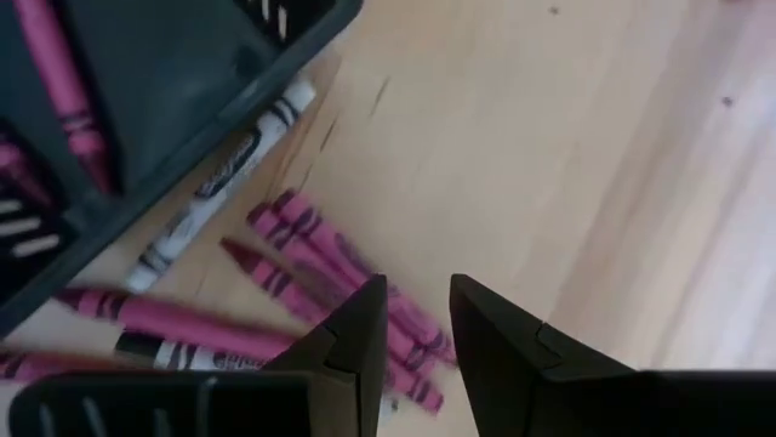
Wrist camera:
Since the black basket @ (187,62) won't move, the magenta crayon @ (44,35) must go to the right in the image to meet it.
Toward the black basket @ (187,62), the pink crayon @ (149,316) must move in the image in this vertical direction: up.
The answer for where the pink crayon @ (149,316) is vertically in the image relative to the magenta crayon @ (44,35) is down.
